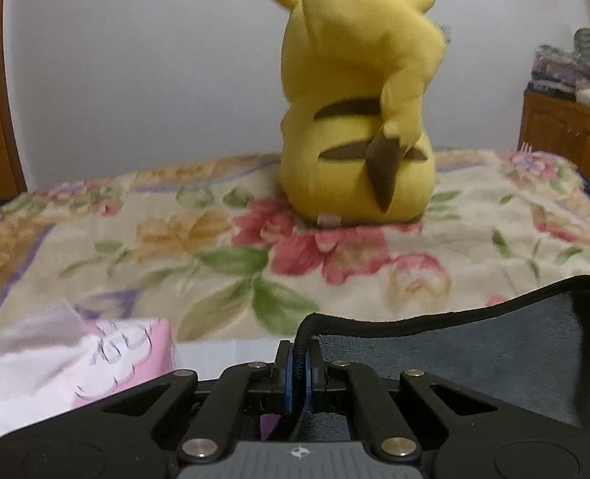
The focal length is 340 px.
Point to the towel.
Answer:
(470, 364)

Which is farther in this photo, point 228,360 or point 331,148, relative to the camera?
point 331,148

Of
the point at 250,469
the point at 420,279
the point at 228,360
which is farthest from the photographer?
the point at 420,279

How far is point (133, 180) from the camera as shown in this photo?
625 mm

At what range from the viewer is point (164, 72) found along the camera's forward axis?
117.6 cm

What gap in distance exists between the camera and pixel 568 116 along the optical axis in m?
1.086

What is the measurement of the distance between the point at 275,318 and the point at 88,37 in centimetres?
145.7

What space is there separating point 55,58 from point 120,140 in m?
0.534

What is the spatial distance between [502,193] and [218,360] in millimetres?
611

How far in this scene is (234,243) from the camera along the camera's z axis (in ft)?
1.408

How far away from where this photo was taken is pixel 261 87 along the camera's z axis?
126.3 centimetres

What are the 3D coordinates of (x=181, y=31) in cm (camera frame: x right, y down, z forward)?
(-45.4, -84.1, 110.5)

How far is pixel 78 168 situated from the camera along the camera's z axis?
1.300 metres

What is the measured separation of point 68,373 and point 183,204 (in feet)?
1.410

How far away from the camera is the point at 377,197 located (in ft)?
1.343

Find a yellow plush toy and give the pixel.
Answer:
(357, 107)

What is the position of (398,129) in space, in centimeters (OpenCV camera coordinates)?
(11.9, -13.1, 36.8)

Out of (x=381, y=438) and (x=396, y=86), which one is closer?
(x=381, y=438)

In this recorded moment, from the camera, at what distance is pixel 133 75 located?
1.156m
